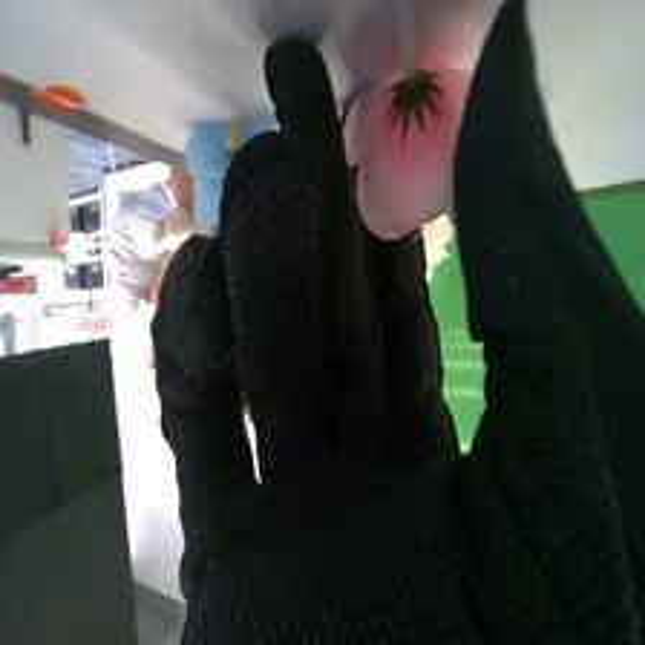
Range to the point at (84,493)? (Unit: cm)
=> It's 54.5 centimetres away.
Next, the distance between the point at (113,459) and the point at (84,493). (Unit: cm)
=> Approximately 5.5 centimetres.
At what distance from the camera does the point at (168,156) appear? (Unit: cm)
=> The depth is 17.3 centimetres.
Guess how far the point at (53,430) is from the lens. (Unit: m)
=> Somewhere near 0.505 metres.
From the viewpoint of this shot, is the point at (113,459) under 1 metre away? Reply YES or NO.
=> YES
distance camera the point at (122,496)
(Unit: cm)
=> Somewhere near 60.8 centimetres.
